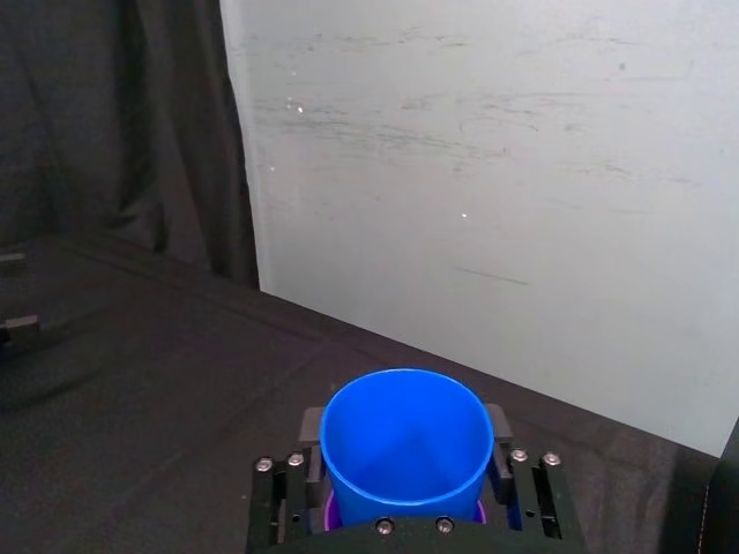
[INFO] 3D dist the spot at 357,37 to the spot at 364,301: 44.6 cm
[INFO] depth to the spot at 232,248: 91.8 cm
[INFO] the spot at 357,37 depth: 67.8 cm
